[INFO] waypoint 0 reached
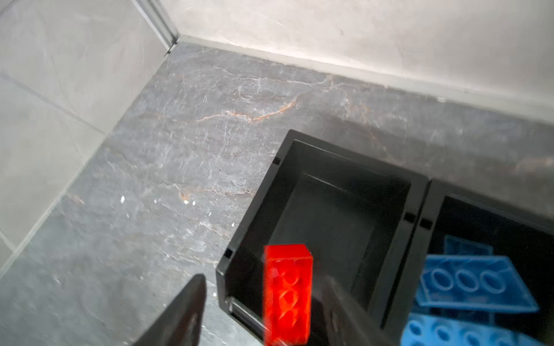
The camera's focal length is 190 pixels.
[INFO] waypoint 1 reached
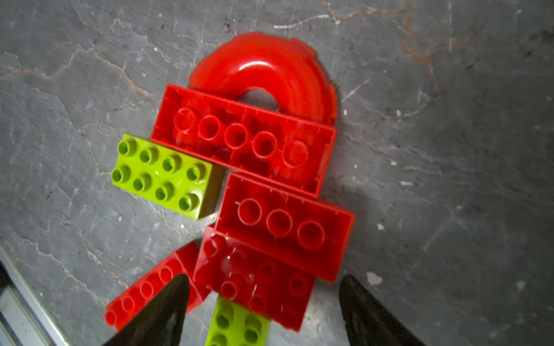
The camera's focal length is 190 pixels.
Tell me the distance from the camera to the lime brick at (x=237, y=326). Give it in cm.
10.3 centimeters
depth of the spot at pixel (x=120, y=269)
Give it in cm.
14.4 centimeters
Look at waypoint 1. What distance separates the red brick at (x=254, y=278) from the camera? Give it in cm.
10.0 centimeters
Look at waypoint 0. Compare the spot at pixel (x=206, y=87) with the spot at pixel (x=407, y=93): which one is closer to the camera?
The spot at pixel (x=407, y=93)
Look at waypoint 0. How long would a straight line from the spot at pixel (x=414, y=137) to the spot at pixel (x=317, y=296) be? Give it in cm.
20.8 centimeters
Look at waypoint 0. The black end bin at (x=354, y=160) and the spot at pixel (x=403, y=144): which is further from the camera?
The spot at pixel (x=403, y=144)
